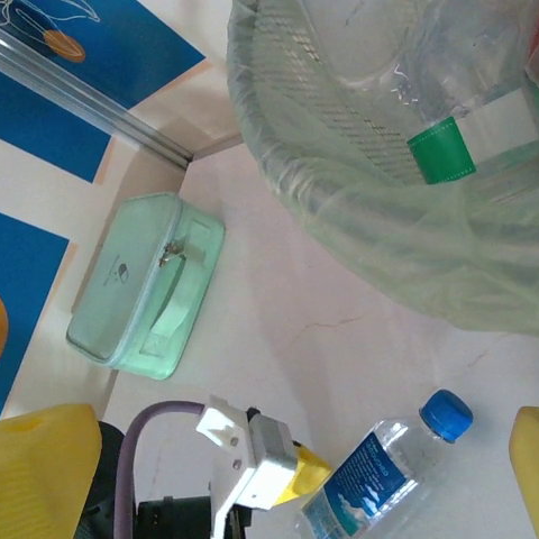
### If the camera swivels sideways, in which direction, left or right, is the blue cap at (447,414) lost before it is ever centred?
Left.

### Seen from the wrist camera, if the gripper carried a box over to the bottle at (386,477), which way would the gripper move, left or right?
Right.

